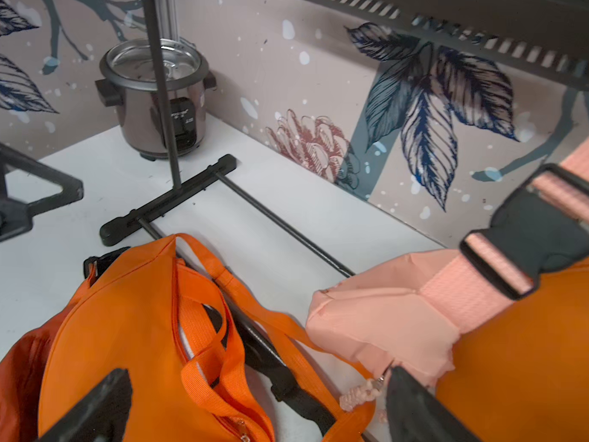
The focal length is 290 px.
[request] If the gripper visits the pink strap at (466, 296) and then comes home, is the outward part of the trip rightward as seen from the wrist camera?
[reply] Yes.
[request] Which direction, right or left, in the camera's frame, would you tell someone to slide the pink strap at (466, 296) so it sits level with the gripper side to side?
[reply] Left.
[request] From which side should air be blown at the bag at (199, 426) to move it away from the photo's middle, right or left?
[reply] Right.
